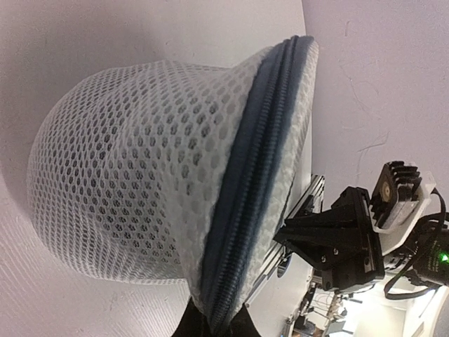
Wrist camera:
Work out how much the end effector should move sideways and vertically to point at the zipper at column 251, row 168.
A. 0.9 cm right, 6.2 cm up
B. 0.9 cm right, 6.2 cm down
Answer:
A.
Compute the depth of the zipper at column 251, row 168 in camera coordinates.
A. 5.7 cm
B. 11.7 cm
C. 24.1 cm
Answer:
A.
